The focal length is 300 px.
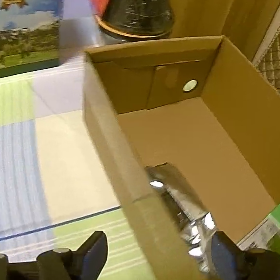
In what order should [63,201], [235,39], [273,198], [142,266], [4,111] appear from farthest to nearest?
[235,39], [4,111], [273,198], [63,201], [142,266]

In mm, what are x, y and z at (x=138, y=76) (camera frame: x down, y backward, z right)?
(-90, -413, -3)

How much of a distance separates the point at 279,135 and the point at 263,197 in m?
0.100

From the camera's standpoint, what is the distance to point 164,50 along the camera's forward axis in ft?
1.283

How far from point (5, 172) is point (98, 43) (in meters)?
0.330

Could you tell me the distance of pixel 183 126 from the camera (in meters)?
0.472

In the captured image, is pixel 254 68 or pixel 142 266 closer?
pixel 142 266

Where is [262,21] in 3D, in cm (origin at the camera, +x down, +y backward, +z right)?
(-40.1, -86.8, 39.5)

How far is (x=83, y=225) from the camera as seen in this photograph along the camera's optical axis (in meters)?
0.346

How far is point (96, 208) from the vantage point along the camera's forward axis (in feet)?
1.189

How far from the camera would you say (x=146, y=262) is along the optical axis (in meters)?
0.327

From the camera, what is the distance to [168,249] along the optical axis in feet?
0.798

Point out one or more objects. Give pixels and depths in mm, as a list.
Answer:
- checked tablecloth (15, 159): 387 mm
- open cardboard box (107, 119): 316 mm
- silver foil pouch (186, 207): 302 mm

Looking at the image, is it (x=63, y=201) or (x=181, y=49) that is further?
(x=181, y=49)

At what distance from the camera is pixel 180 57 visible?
0.414 m

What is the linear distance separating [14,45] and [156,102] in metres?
0.256

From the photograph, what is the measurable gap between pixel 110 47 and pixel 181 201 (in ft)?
0.667

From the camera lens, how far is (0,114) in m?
0.432
